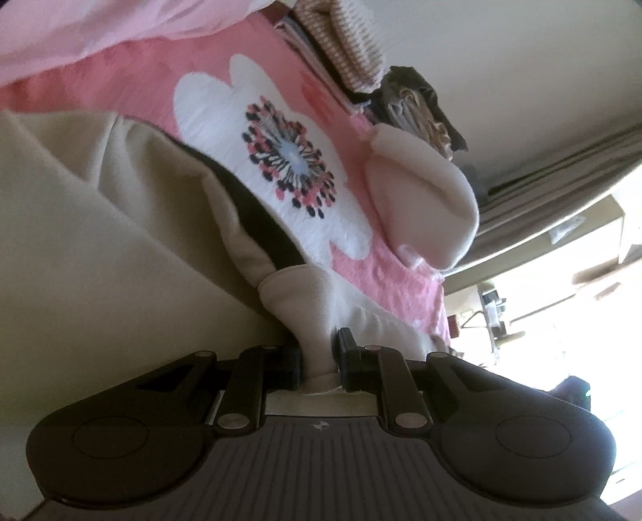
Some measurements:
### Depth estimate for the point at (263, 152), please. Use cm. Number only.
23.0

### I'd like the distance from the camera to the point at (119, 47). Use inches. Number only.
4.8

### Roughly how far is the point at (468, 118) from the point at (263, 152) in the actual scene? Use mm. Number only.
1586

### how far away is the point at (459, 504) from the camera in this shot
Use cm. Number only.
3.6

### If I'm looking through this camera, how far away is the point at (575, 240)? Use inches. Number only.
55.5

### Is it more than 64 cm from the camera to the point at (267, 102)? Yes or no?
No.

